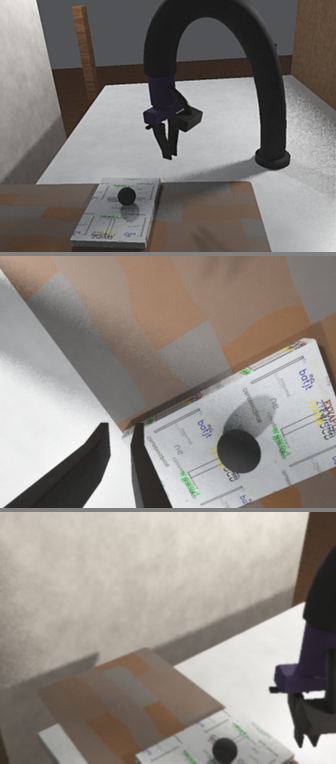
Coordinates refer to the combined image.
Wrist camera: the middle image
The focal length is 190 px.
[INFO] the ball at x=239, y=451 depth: 17 centimetres.
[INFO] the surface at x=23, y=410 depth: 21 centimetres.
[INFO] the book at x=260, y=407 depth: 20 centimetres.
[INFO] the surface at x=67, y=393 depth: 21 centimetres.
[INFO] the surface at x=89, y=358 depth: 20 centimetres.
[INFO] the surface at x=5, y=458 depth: 23 centimetres.
